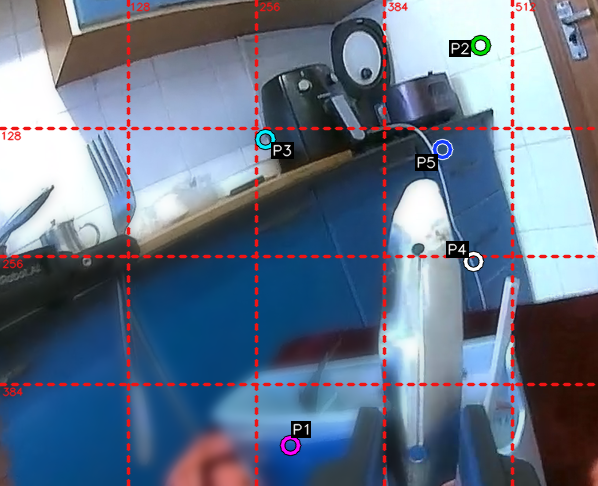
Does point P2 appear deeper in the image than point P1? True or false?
True.
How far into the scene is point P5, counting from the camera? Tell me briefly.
About 132.7 centimetres.
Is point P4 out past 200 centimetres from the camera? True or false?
False.
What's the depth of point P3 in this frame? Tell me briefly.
157.8 centimetres.
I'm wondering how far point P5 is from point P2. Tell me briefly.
About 41.8 centimetres.
